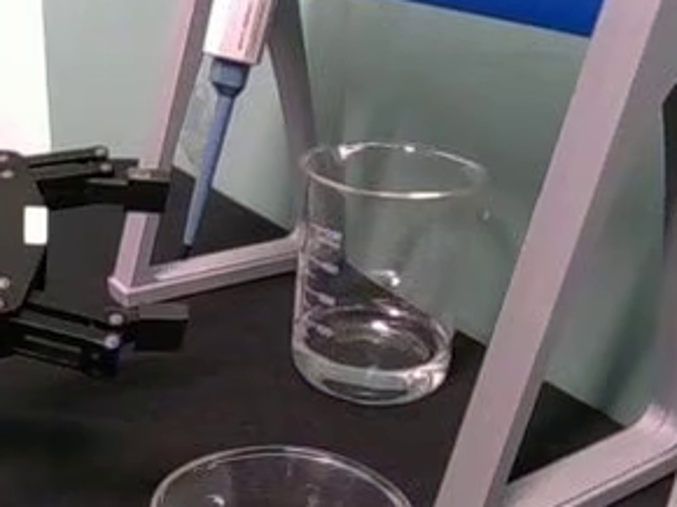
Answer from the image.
Depth order question: does the spot at x=615, y=346 come after the spot at x=5, y=57 going away from the camera? True or false? -> false
Report the depth value at the spot at x=327, y=134. Give it in mm. -> 644 mm
For this image, determine the depth of the spot at x=608, y=244. Give it in mm. -> 479 mm
What's the 3D distance the spot at x=5, y=57 to the spot at x=608, y=244 in mm? -> 753 mm
Camera distance of the spot at x=148, y=424 in mm? -> 440 mm
Tell me the distance from the camera to the spot at x=229, y=80. Give it in mm. -> 465 mm
Compute the depth of the spot at x=358, y=393 in camera coordinates. Give it in mm. -> 476 mm
